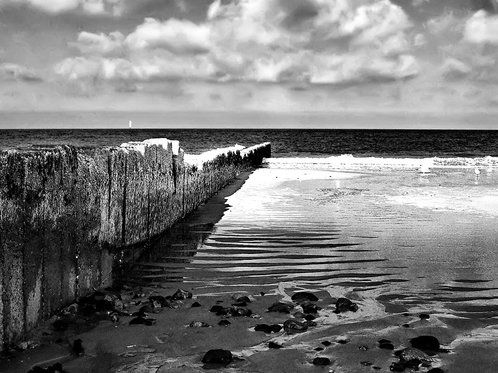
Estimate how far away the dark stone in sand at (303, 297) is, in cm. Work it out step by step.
Edges: (291, 299), (317, 297)
Real size ≈ 23.5 cm
Apparent size = sqrt((317 - 291)^2 + (299 - 297)^2) = 26 px
Focal length ≈ 600 px
Distance = focal length * real size / apparent size = 600 * 23.5 / 26 = 542.3 cm
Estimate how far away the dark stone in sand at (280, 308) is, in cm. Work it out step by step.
Edges: (269, 306), (294, 309)
Real size ≈ 21.3 cm
Apparent size = sqrt((294 - 269)^2 + (309 - 306)^2) = 25 px
Distance = focal length * real size / apparent size = 600 * 21.3 / 25 = 511.2 cm
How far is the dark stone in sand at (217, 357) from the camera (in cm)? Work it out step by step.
Edges: (203, 356), (232, 359)
Real size ≈ 19.9 cm
Apparent size = sqrt((232 - 203)^2 + (359 - 356)^2) = 29 px
Distance = focal length * real size / apparent size = 600 * 19.9 / 29 = 411.7 cm
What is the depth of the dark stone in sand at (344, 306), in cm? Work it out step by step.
Edges: (334, 311), (357, 308)
Real size ≈ 19.9 cm
Apparent size = sqrt((357 - 334)^2 + (311 - 308)^2) = 23 px
Distance = focal length * real size / apparent size = 600 * 19.9 / 23 = 519.1 cm
